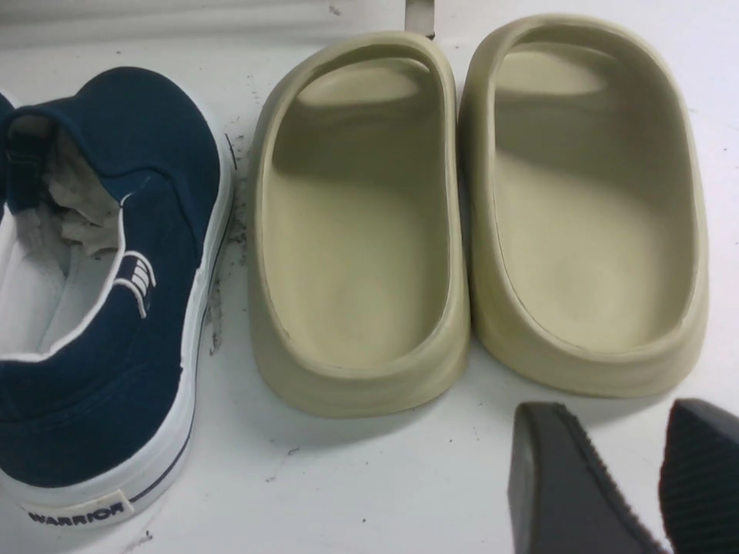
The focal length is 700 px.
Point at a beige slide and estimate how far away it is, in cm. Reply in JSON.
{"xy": [578, 158], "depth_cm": 33.2}
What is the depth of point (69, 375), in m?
0.209
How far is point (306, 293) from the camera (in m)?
0.284
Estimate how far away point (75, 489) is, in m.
0.228
